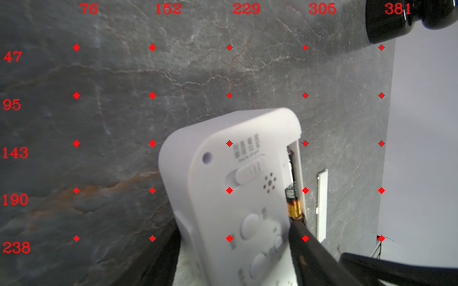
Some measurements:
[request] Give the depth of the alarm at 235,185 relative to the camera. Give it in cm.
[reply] 6.6
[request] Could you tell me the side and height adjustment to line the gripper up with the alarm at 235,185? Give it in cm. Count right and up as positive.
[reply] (+0.2, +4.3)
